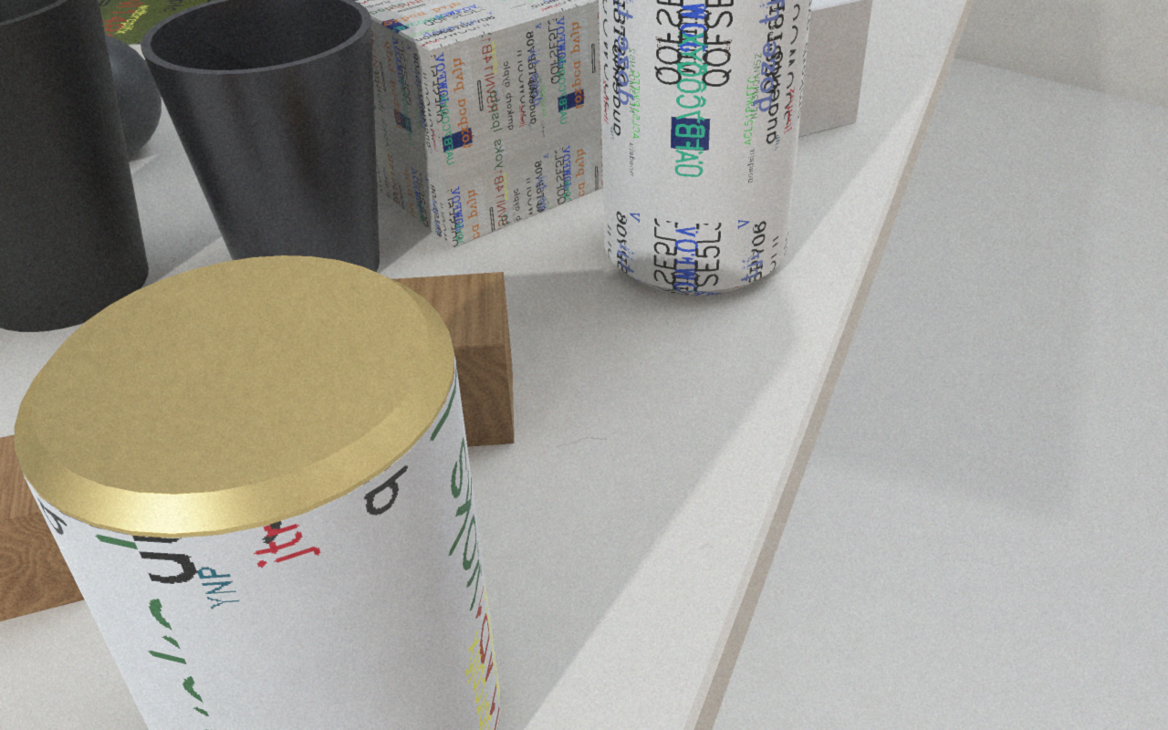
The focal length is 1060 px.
- the box near (485, 109) camera distance (m): 0.395
- sensor-to-surface at (926, 395) distance (m): 1.803
- measured depth of the cup near (276, 122) (m): 0.337
- depth reading for the can near (270, 500) (m): 0.158
- closest to lens, the surface at (484, 198) or the surface at (81, 452): surface at (81, 452)
- nearer of the surface at (53, 494) and the surface at (446, 182): surface at (53, 494)
- depth at the surface at (874, 251) (m): 0.418
